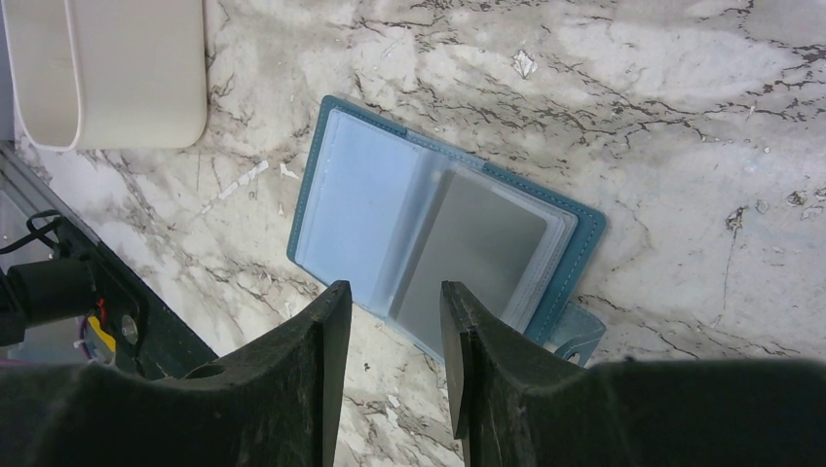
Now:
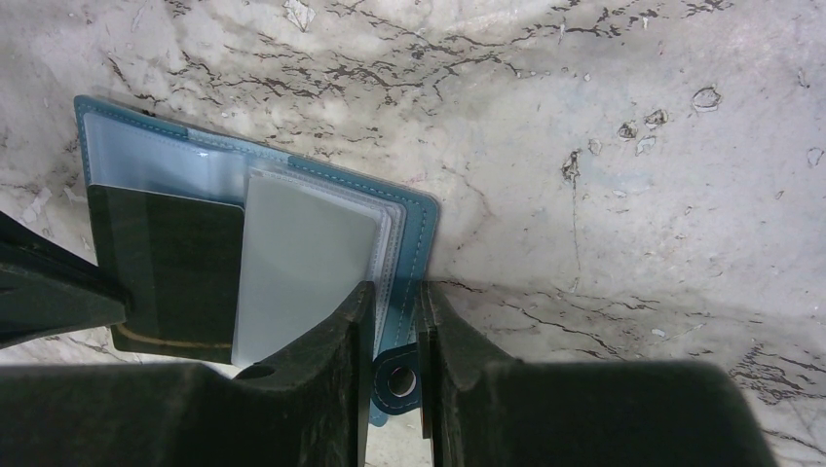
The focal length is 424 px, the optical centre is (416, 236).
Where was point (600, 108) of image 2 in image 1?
[773, 176]
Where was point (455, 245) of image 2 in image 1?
[610, 267]
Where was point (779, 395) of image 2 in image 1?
out of view
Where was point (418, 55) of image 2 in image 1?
[617, 111]
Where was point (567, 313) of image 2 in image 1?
[703, 345]
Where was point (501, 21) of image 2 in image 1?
[697, 96]
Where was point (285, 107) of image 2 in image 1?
[491, 132]
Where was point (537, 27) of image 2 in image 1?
[729, 105]
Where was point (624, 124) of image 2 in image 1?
[794, 192]
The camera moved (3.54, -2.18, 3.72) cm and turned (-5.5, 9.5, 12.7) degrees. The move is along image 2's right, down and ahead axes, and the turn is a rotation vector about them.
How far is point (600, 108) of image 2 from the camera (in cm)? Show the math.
In image 1: (773, 176)
Lens distortion: small
Corrected for the turn = (773, 176) rotated by (5.5, -9.5, -12.7) degrees = (651, 79)
Parallax in x = 651 - 600 = 51 px
Pixels from centre = 651 - 416 = 235 px
Depth = (focal length * move right - pixels from centre * move ahead) / parallax = (424 * 3.54 - 235 * 3.72) / 51 = (1500.96 - 874.2) / 51 = 626.76 / 51 = 12.3 cm
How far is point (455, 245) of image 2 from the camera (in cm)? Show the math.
In image 1: (610, 267)
Lens distortion: small
Corrected for the turn = (610, 267) rotated by (5.5, -9.5, -12.7) degrees = (529, 192)
Parallax in x = 529 - 455 = 74 px
Pixels from centre = 529 - 416 = 113 px
Depth = (focal length * move right - pixels from centre * move ahead) / parallax = (424 * 3.54 - 113 * 3.72) / 74 = (1500.96 - 420.36) / 74 = 1080.6 / 74 = 14.6 cm
